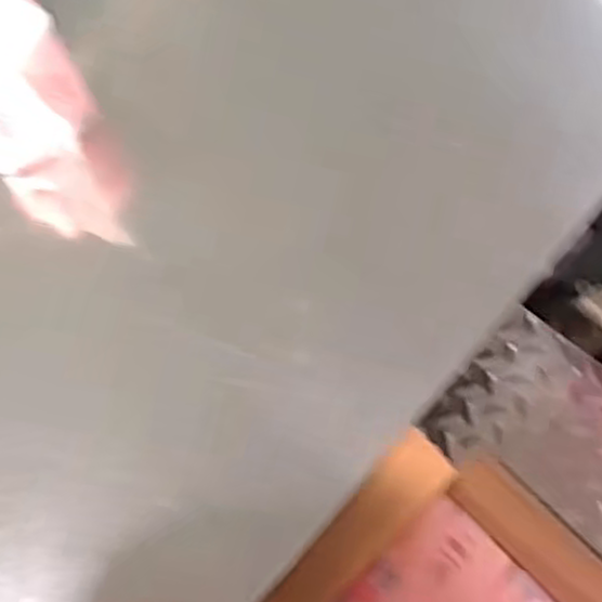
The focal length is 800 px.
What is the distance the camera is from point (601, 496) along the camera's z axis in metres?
0.855

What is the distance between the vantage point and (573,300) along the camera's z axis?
54.20 inches

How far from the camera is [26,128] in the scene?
1.942 ft

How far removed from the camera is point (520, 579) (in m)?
0.695

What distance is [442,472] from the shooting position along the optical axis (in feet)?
1.973

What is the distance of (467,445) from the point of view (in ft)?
2.869

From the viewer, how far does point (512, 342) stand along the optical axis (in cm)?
90.5

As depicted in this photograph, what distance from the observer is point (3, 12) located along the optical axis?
0.541 meters

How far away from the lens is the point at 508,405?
858 mm
